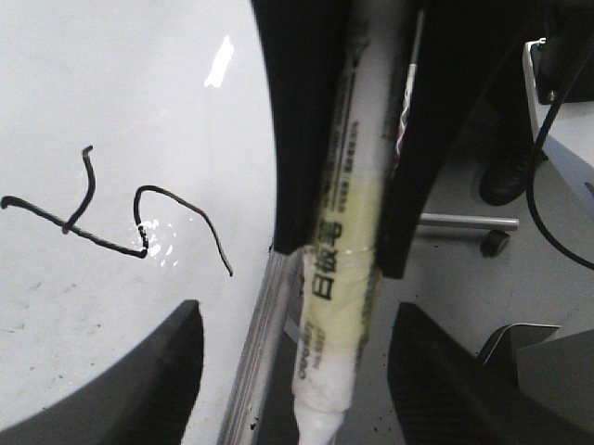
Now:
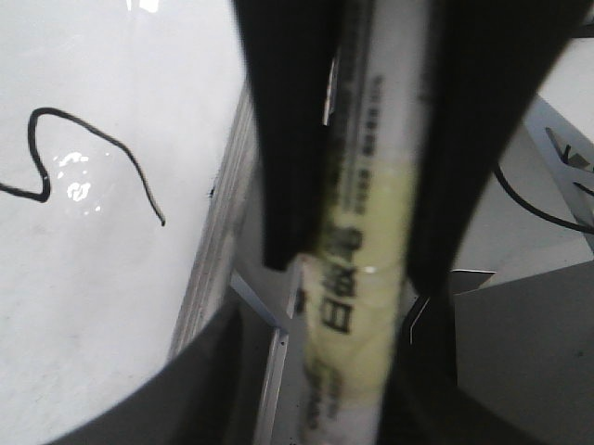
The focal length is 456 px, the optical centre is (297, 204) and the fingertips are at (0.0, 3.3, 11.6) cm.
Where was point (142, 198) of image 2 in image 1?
[215, 254]
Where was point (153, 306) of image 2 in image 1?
[222, 343]
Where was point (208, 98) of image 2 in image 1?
[268, 169]
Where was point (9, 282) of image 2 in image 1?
[116, 320]
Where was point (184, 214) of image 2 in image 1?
[248, 266]
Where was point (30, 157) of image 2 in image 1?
[134, 223]
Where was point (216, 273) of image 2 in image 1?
[273, 316]
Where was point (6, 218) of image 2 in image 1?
[116, 271]
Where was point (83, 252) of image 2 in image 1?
[170, 298]
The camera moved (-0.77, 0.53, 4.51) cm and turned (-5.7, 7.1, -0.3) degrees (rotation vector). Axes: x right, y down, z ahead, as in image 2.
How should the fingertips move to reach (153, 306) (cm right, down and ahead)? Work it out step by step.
Match in image 1: (222, 343)
Lens distortion: small, but the point shifts too little to triangulate reliably
Estimated depth ≈ 21.0 cm
Right of the camera = (x − centre x) × depth ÷ focal length = (153 − 297) × 21.0 ÷ 456 = -6.6 cm
Down from the camera = (y − centre y) × depth ÷ focal length = (306 − 204) × 21.0 ÷ 456 = 4.7 cm
From the fingertips = (right, down, depth) − fingertips = (-6.6, 4.7, 21.0) − (0.0, 3.3, 11.6) = (-6.6, 1.4, 9.4) cm
Between the fingers? no
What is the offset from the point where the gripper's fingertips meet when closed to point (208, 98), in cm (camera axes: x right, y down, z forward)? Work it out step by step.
Match in image 1: (268, 169)
Lens distortion: small
Corrected for the turn = (268, 169) rotated by (5.7, -7.1, 0.3) degrees = (210, 122)
Disparity in y = 122 − 98 = 24 px
Pixels from centre = 122 − 204 = -82 px
Depth = (focal length × move down − pixels from centre × move ahead) ÷ disparity = (456 × 0.53 − (-82) × 4.51) ÷ 24 = (241.68 − (-369.82)) ÷ 24 = 611.5 ÷ 24 = 25.5 cm
Right of the camera = (x − centre x) × depth ÷ focal length = (208 − 297) × 25.5 ÷ 456 = -5.0 cm
Down from the camera = (y − centre y) × depth ÷ focal length = (98 − 204) × 25.5 ÷ 456 = -5.9 cm
From the fingertips = (right, down, depth) − fingertips = (-5.0, -5.9, 25.5) − (0.0, 3.3, 11.6) = (-5.0, -9.2, 13.9) cm
Between the fingers? no
